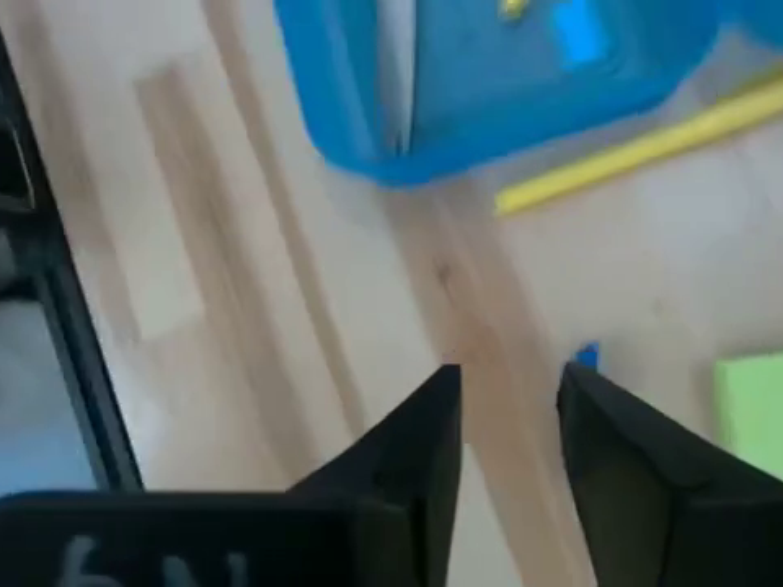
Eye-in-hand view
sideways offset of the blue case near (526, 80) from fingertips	1.5 cm to the right.
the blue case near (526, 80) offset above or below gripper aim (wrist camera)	6.2 cm up.
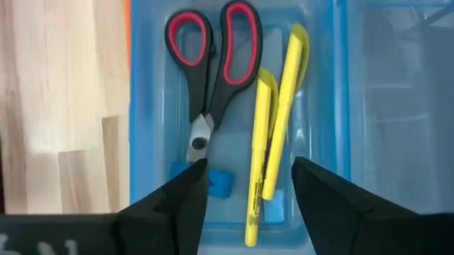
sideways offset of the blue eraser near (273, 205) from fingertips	2.5 cm to the right.
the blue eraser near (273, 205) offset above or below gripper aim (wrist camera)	6.3 cm down.
